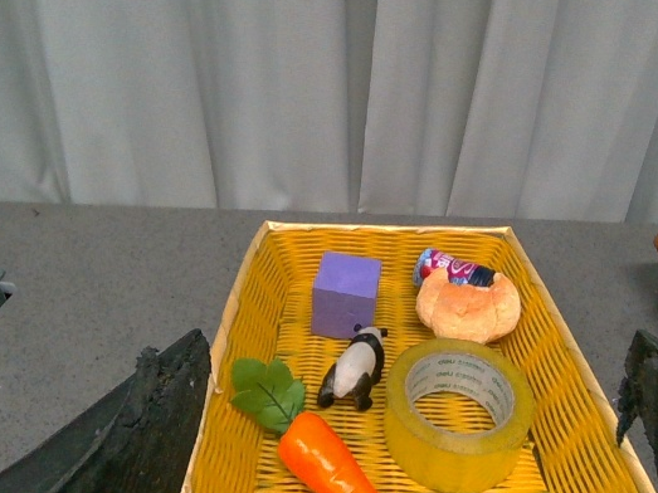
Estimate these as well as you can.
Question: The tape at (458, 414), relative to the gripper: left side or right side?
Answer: Right

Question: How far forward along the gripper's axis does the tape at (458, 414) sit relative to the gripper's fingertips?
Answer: 22.3 cm

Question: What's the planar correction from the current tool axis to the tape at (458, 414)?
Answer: 6.8 cm right, 26.5 cm down

